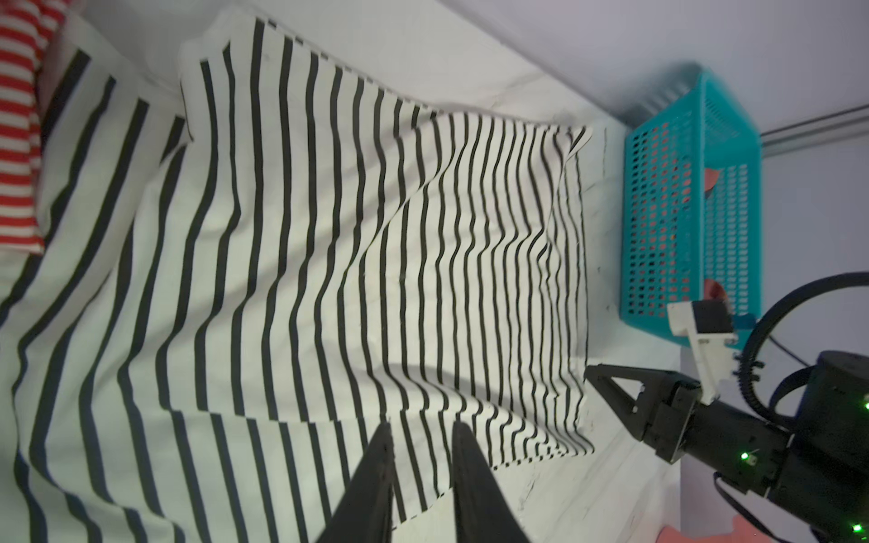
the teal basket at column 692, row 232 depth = 14.7 inches.
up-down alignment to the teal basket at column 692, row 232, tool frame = Down by 1.8 inches.
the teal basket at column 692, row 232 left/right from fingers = Right by 12.8 inches.
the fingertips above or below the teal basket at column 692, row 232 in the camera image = Below.
